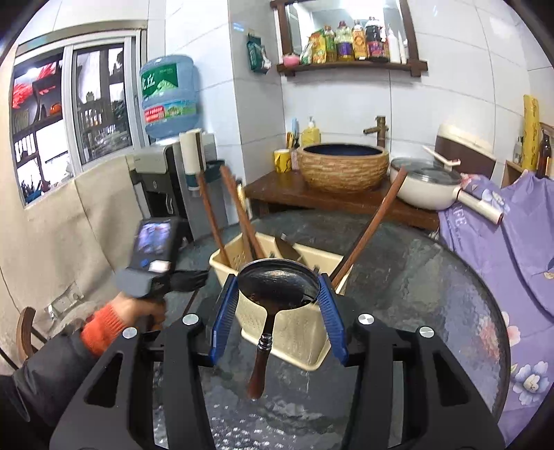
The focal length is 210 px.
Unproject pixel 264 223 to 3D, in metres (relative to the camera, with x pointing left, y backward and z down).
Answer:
(0.037, -0.621, 0.000)

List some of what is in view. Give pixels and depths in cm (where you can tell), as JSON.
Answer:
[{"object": "white lidded pan", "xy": [429, 187], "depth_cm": 52.3}, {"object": "woven basin", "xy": [342, 166], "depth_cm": 67.4}, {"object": "wooden counter", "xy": [277, 193], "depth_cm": 82.5}, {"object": "ladle", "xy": [278, 285], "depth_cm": 11.2}, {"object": "purple floral cloth", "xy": [501, 242]}, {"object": "cream plastic utensil basket", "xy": [294, 328], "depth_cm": 19.9}]

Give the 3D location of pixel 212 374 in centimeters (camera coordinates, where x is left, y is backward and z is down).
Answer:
(9.3, -24.1, 21.8)

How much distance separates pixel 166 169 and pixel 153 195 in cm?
28.2

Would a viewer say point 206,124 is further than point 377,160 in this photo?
Yes

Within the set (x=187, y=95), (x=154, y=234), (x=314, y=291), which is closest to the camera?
(x=314, y=291)

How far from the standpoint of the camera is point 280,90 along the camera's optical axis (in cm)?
103.5

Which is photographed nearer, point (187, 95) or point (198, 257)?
point (198, 257)

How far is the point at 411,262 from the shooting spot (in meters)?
0.41

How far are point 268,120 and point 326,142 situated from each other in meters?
0.33

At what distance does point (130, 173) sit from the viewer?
34.47 inches

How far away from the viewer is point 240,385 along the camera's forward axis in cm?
22.5

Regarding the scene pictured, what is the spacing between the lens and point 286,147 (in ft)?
3.73

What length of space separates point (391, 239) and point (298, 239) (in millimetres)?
242

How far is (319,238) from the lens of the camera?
531mm

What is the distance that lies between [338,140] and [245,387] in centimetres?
110.7

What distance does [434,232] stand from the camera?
1.814ft

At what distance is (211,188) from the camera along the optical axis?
983mm
